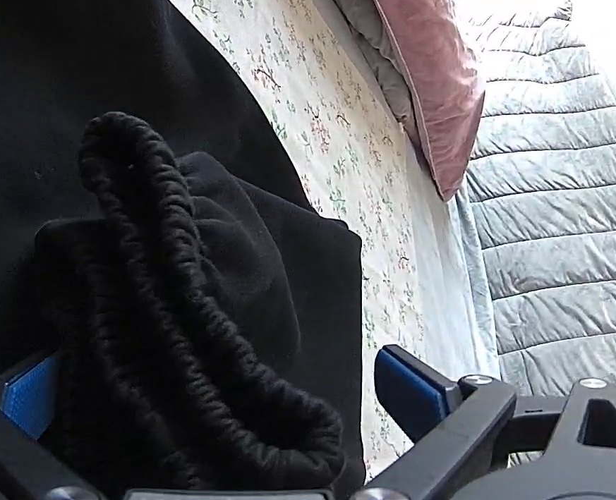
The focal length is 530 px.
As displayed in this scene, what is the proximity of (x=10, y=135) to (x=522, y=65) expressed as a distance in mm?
1632

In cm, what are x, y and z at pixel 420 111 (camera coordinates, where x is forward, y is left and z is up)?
(88.7, -20.3, 24.0)

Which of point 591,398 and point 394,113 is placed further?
point 394,113

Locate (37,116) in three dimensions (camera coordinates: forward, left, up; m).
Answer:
(0.152, 0.088, 0.044)

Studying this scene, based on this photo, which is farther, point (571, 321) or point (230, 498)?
point (571, 321)

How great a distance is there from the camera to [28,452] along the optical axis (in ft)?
0.222

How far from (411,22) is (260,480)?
0.750m

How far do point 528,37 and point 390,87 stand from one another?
1014 millimetres

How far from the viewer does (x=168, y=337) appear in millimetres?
119

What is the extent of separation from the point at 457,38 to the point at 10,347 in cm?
88.5

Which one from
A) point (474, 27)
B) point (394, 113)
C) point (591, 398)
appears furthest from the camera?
point (474, 27)

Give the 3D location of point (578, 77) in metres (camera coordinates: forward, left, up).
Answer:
(1.418, -0.864, 0.514)

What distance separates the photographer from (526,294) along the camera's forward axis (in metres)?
1.171

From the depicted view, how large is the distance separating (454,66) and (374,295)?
0.532 m

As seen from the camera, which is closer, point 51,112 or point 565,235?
point 51,112

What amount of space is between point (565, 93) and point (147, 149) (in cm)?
158.3

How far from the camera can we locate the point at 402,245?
0.690 m

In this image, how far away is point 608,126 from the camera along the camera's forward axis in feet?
4.334

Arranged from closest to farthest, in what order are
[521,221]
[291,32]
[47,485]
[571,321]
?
[47,485]
[291,32]
[571,321]
[521,221]

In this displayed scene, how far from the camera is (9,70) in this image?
0.141 meters

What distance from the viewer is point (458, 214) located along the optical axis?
128.1 centimetres

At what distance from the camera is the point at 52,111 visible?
15.8cm

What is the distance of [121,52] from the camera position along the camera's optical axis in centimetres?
18.5
